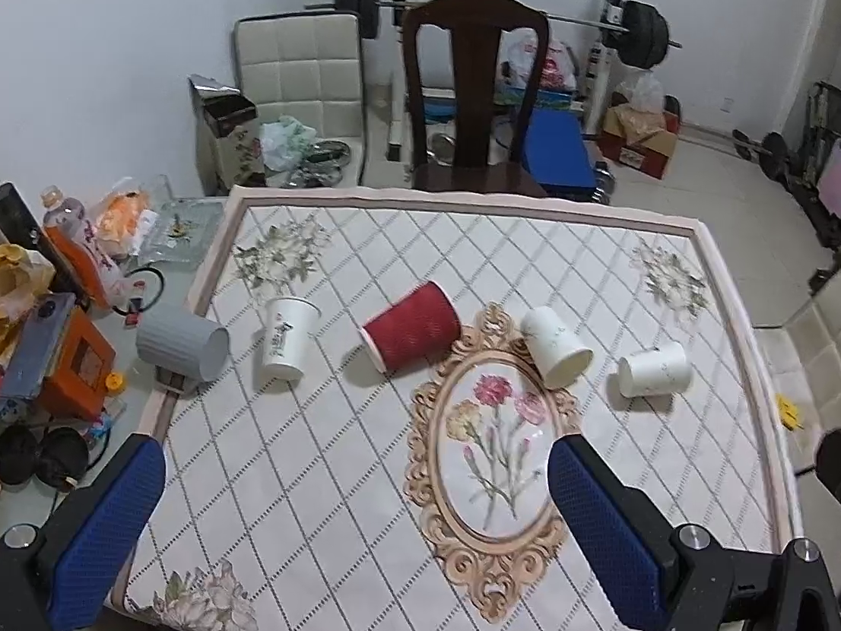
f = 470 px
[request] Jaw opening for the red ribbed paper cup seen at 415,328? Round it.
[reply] Around 3 in across.
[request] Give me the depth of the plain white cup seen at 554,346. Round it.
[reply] Maybe 20 in.
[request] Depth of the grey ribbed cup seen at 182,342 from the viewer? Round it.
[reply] Estimated at 21 in.
